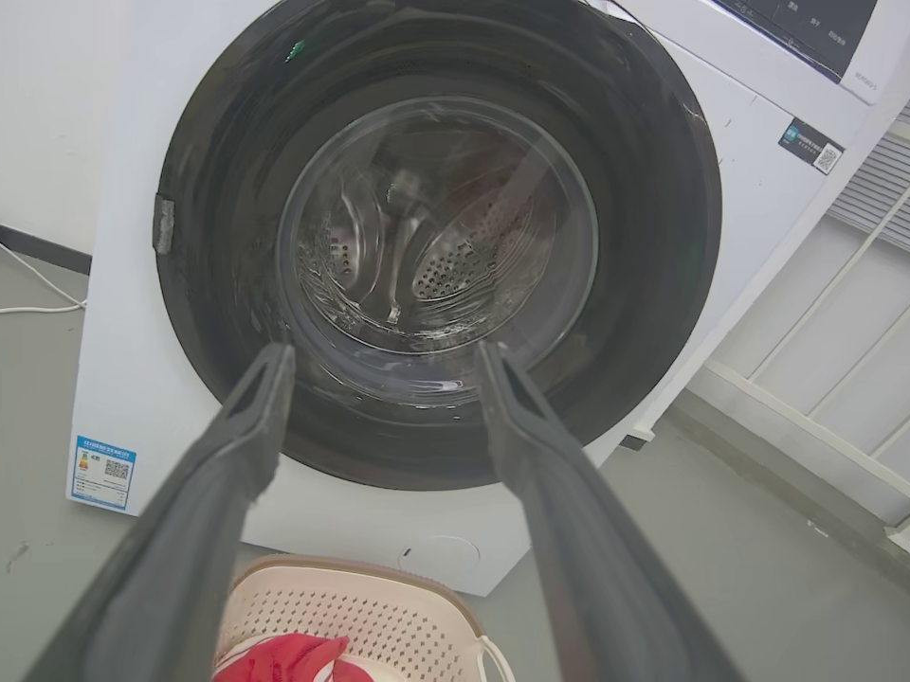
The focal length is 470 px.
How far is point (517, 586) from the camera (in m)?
0.771
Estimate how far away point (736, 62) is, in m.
0.366
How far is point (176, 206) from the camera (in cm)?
36.9
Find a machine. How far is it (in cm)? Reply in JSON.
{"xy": [423, 176], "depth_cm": 43.3}
